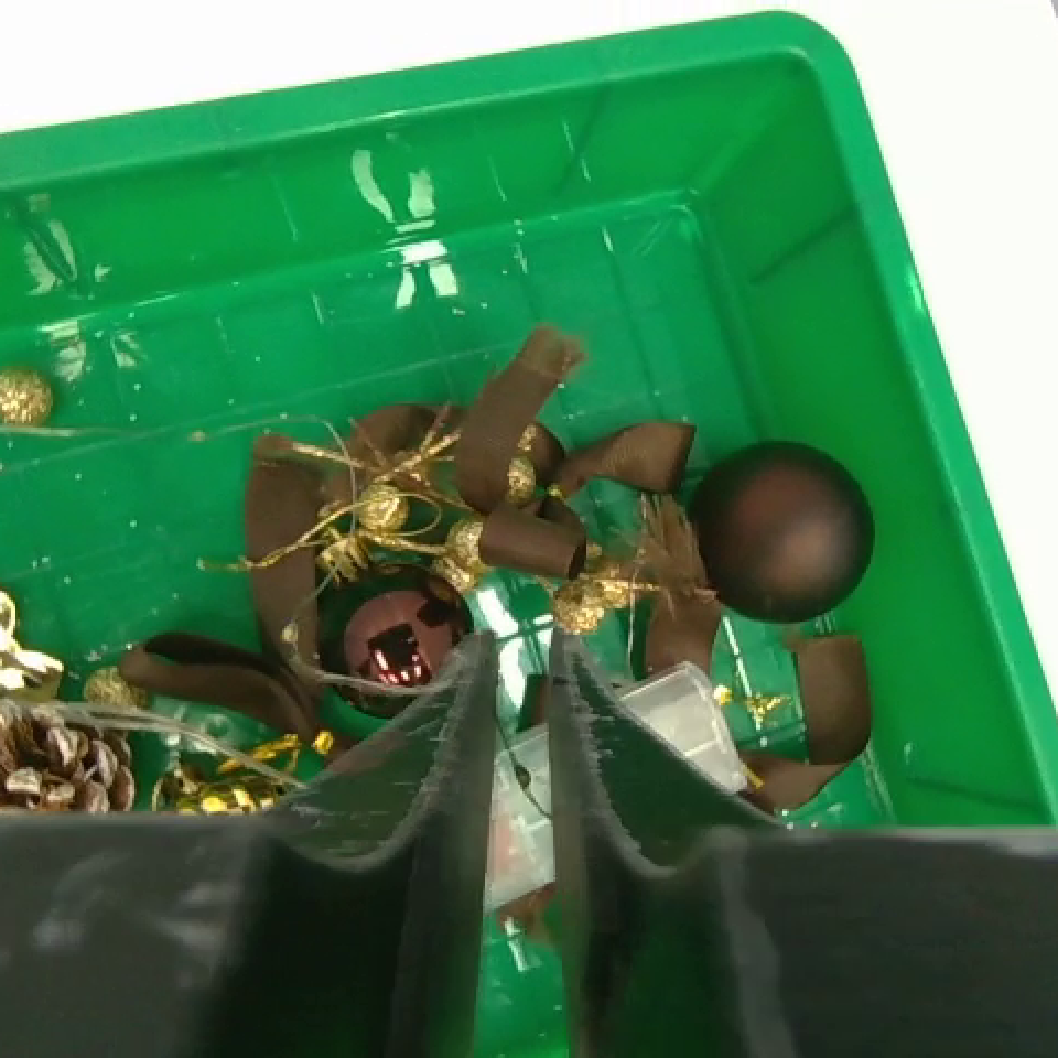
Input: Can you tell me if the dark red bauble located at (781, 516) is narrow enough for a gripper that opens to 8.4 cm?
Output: Yes.
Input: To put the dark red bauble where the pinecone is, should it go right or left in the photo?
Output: Left.
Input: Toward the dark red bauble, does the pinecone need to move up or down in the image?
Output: Up.
